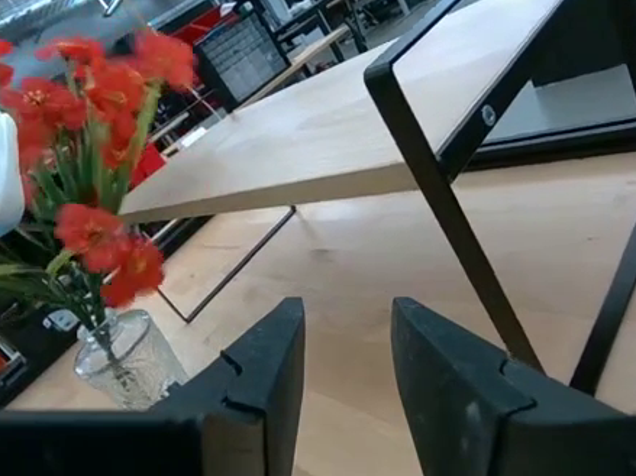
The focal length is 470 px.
the spot at (x=335, y=217) depth estimate = 531 mm
the spot at (x=630, y=251) distance to camera = 273 mm
the spot at (x=625, y=285) distance from viewpoint = 257 mm
